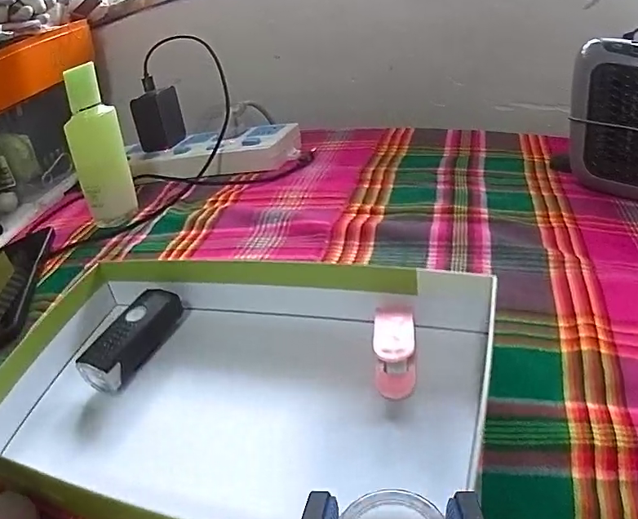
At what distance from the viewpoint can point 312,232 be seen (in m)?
0.353

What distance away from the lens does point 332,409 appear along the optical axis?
213mm

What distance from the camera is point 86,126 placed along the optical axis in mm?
400

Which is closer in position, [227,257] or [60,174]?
[227,257]

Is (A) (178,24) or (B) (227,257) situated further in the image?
(A) (178,24)

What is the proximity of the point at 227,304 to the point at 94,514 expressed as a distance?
0.468 ft

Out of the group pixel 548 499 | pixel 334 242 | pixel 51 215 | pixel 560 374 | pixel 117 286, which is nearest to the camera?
pixel 548 499

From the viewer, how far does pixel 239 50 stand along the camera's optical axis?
2.083 ft

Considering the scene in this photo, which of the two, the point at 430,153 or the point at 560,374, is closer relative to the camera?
the point at 560,374

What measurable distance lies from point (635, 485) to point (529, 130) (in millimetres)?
515

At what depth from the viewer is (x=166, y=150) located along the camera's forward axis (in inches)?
20.89

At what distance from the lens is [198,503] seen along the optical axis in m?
0.182

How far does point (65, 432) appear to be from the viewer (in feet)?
0.747

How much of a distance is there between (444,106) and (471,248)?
13.80 inches

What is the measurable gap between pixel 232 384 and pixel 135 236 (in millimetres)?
223

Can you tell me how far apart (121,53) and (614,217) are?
67.4 centimetres

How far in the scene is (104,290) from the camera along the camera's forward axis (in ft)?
1.016

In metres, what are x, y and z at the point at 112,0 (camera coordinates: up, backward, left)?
(0.399, -0.631, 0.309)

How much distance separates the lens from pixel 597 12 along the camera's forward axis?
47.8 cm

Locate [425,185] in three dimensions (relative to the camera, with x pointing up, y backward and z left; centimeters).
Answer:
(6.3, -40.6, -8.5)

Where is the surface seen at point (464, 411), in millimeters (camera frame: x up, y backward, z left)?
(-64, -199, -62)

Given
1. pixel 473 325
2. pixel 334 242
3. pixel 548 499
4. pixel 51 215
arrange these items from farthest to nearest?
pixel 51 215, pixel 334 242, pixel 473 325, pixel 548 499

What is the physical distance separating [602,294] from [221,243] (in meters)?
0.258
